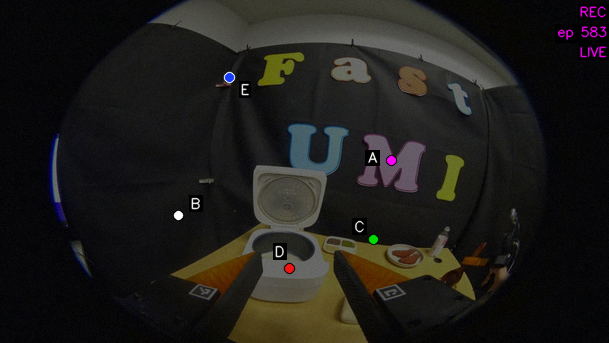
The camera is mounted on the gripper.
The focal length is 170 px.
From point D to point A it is 0.744 m.
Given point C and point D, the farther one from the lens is point C.
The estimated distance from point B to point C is 1.163 m.
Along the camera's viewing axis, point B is 0.737 m out.
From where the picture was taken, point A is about 0.779 m away.
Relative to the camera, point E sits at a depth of 0.907 m.
